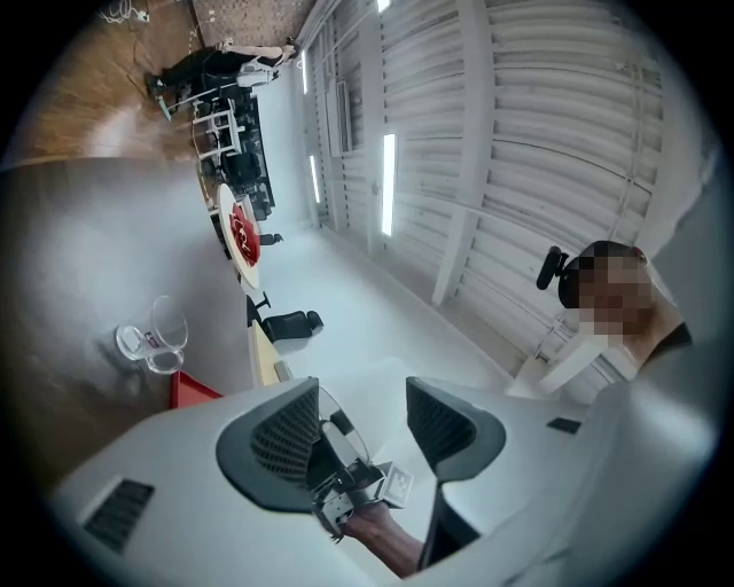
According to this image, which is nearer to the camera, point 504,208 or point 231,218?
point 231,218

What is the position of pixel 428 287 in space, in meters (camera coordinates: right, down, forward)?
(1.073, -0.059, 2.751)

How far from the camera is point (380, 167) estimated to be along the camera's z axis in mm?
2603

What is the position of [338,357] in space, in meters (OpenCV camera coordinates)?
(-0.293, 0.807, 2.018)

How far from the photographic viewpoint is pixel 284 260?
4.009 m

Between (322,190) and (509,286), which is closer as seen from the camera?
(509,286)

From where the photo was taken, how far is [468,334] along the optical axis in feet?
6.581

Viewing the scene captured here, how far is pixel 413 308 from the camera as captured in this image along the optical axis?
2.588 metres

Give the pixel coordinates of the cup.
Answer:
(155, 338)

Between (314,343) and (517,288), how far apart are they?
2551mm

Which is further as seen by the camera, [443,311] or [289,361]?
[443,311]

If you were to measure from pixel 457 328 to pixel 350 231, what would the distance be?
3.904 metres

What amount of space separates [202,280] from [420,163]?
108.14 inches

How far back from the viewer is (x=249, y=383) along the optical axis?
0.613 m

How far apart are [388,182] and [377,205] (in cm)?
117.8

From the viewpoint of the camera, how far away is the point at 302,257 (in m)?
4.088

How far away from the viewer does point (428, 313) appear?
249.5 centimetres

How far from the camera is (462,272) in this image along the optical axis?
2.194 meters
